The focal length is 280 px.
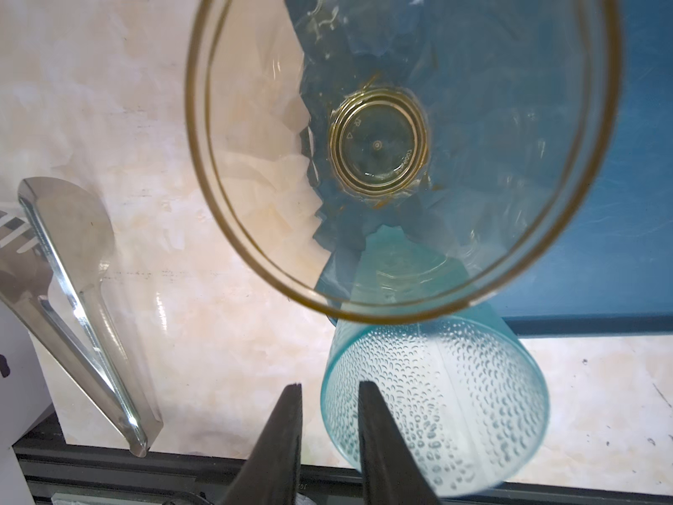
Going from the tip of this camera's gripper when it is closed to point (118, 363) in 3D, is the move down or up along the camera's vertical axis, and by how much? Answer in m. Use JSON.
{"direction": "down", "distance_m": 0.040}

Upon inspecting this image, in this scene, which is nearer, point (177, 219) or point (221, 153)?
point (221, 153)

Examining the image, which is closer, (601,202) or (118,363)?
(601,202)

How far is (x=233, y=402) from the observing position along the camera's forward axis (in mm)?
266

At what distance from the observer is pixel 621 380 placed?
0.740ft

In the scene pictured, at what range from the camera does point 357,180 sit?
19.3 cm

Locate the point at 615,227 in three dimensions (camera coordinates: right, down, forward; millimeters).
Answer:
(181, -15, 189)

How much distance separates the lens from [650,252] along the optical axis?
192 millimetres

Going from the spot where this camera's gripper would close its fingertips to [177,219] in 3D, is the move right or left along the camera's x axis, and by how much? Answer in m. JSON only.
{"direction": "left", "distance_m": 0.122}

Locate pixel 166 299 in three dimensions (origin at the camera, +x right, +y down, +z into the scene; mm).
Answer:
(-146, 38, 240)

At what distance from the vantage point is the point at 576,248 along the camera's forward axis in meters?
0.195

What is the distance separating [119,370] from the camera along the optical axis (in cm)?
23.5

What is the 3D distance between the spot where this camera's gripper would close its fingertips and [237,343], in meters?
0.173

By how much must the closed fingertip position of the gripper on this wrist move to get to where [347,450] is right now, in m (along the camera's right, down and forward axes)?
(0.008, 0.028, 0.021)

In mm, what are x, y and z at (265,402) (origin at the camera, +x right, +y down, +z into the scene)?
(-65, 128, 263)

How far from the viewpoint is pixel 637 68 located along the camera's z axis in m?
0.162

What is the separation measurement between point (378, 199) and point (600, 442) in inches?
10.31

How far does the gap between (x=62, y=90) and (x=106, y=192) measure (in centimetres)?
7.3

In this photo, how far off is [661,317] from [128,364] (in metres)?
0.408

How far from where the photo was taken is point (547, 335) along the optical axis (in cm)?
20.8

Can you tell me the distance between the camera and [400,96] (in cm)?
17.5

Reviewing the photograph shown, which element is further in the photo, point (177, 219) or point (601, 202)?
point (177, 219)

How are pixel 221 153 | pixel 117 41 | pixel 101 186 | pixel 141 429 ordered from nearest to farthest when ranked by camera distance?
pixel 221 153 < pixel 117 41 < pixel 101 186 < pixel 141 429

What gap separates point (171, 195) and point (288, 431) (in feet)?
0.656

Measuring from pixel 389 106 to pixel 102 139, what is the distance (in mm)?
213

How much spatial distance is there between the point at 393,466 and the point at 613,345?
24.8 centimetres

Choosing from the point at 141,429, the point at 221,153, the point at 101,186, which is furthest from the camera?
the point at 141,429
